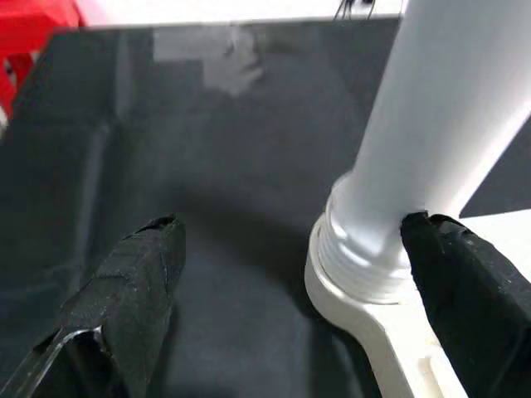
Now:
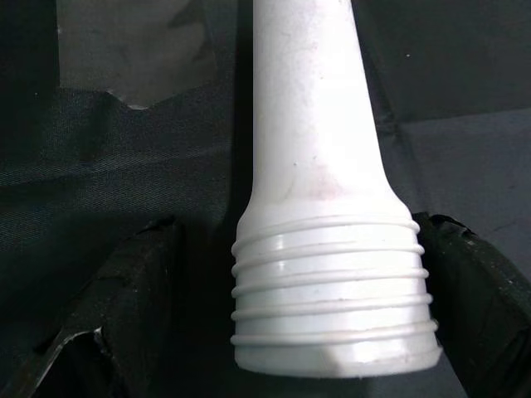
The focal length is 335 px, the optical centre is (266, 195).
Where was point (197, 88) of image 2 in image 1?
[252, 94]
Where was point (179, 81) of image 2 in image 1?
[245, 91]
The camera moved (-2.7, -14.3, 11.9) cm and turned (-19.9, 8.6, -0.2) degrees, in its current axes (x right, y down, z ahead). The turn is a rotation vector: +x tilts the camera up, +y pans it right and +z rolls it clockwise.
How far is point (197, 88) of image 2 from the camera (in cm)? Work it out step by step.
Match in image 1: (252, 94)
Lens distortion: small
Corrected for the turn = (252, 94) rotated by (19.9, -8.6, 0.2) degrees = (193, -59)
Disparity in y = -59 - 88 = -147 px
Pixels from centre = -59 - 195 = -254 px
Depth = (focal length * move down - pixels from centre * move ahead) / disparity = (335 * (-14.3) - (-254) * 11.9) / (-147) = (-4790.5 - (-3022.6)) / (-147) = -1767.9 / (-147) = 12.0 cm
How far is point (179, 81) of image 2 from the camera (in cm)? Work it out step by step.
Match in image 1: (245, 91)
Lens distortion: small
Corrected for the turn = (245, 91) rotated by (19.9, -8.6, 0.2) degrees = (184, -64)
Disparity in y = -64 - 81 = -145 px
Pixels from centre = -64 - 195 = -259 px
Depth = (focal length * move down - pixels from centre * move ahead) / disparity = (335 * (-14.3) - (-259) * 11.9) / (-145) = (-4790.5 - (-3082.1)) / (-145) = -1708.4 / (-145) = 11.8 cm
